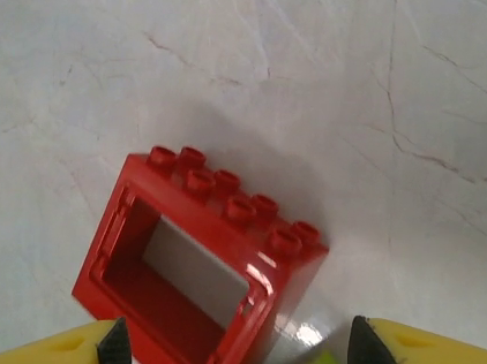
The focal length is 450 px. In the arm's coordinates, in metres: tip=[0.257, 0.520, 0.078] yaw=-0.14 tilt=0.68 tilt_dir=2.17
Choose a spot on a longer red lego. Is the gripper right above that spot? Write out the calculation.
Longer red lego: pixel (202, 359)
Spot straight below the gripper: (319, 289)
Gap right in the picture ≈ -0.033 m
Gap up in the picture ≈ -0.022 m
Picture right, in the arm's axes = (cos(yaw), sin(yaw)) = (cos(-0.14), sin(-0.14)) = (0.990, -0.140)
Picture up, in the arm's axes = (-sin(yaw), cos(yaw)) = (0.140, 0.990)
Move = gap right × picture right + gap up × picture up = -0.033 × (0.990, -0.140) + (-0.022) × (0.140, 0.990) = (-0.036, -0.017) m
Target = tip + move = (0.257, 0.520) + (-0.036, -0.017) = (0.221, 0.503) m
Length of the move = √((-0.036)² + (-0.017)²) = 0.040 m
Lined up (within 0.02 m)? 0.040 ≥ 0.02, so no
